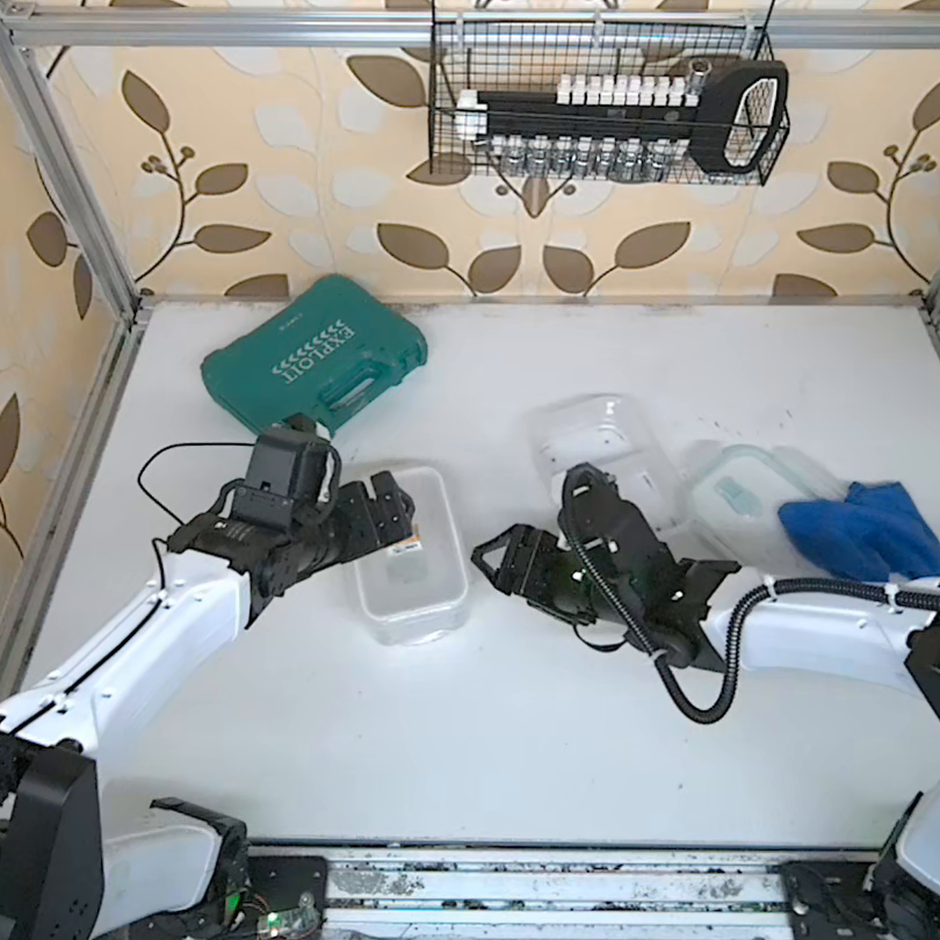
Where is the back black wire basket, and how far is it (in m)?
(617, 84), 0.827 m
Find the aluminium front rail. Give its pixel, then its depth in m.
(380, 909), 0.763 m
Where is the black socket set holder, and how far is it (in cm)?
(594, 123), 86.4 cm
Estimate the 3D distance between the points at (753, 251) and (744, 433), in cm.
28.1
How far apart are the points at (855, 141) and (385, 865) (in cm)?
97.2
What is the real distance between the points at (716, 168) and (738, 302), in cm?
39.0
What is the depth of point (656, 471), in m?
1.034
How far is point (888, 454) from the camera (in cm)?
106.1
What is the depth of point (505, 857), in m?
0.777
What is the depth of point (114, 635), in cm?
51.5
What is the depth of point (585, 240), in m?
1.189
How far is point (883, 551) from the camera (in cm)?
92.9
